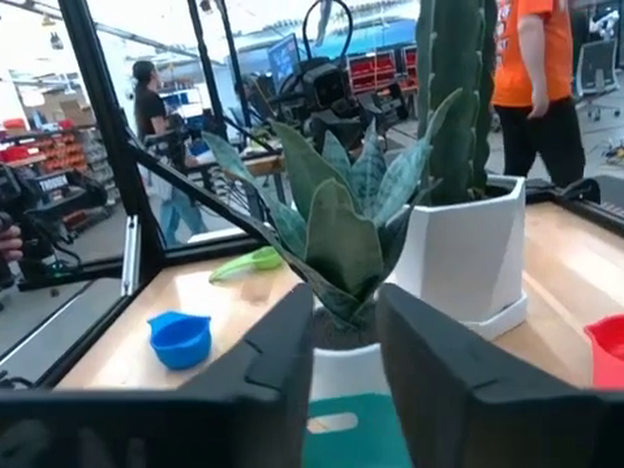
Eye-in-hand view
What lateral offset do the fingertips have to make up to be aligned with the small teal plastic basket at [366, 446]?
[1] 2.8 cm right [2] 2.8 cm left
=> 1
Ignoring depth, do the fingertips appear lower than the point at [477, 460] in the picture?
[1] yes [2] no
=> 2
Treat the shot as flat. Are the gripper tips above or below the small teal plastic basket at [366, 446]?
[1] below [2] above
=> 2
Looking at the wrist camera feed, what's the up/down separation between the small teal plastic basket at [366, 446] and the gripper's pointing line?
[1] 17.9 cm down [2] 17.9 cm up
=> 1
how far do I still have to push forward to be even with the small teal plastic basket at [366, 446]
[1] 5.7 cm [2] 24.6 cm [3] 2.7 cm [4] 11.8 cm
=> 4
